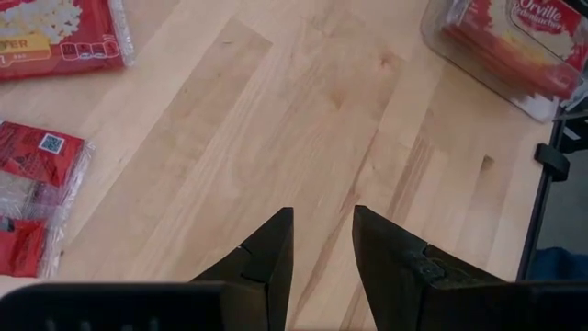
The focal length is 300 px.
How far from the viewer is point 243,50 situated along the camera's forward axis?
289mm

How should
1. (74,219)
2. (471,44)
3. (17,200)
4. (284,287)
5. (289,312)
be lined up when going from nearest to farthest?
(284,287)
(17,200)
(74,219)
(289,312)
(471,44)

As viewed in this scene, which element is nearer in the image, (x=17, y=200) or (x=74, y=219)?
(x=17, y=200)

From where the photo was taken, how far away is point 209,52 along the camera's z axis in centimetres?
27.9

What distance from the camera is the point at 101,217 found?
0.232 metres

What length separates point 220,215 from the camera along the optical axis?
0.258m

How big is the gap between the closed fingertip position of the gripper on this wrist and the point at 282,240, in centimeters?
3.7

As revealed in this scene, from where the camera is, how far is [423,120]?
0.337 meters

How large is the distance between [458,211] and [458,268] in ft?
1.009

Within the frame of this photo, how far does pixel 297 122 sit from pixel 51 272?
0.758ft

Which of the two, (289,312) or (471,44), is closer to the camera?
(289,312)

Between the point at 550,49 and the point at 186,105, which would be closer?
the point at 186,105

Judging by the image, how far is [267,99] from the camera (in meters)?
0.288

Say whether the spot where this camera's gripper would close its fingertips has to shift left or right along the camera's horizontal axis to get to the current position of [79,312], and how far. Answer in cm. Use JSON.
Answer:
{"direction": "left", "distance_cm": 3.6}

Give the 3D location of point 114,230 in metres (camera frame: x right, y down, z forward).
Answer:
(-0.144, 0.049, 0.233)

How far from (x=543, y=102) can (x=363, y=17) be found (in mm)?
273

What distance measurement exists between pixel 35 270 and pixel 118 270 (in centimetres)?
5.2

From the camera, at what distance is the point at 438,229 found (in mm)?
319

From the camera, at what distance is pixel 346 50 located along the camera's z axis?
1.061 ft

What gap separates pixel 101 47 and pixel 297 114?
0.578 ft

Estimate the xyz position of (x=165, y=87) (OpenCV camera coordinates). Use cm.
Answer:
(-11.6, -7.2, 26.3)

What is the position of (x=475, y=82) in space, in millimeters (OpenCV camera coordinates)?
(225, -108, 371)

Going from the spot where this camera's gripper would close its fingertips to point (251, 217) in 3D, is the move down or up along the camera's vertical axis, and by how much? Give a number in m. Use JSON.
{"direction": "down", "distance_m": 0.024}

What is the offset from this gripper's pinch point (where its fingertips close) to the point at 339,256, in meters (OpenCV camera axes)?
(0.031, 0.065, 0.172)

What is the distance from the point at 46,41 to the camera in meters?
0.230

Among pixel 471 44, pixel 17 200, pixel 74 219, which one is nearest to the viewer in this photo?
pixel 17 200

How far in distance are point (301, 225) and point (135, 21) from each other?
238 mm
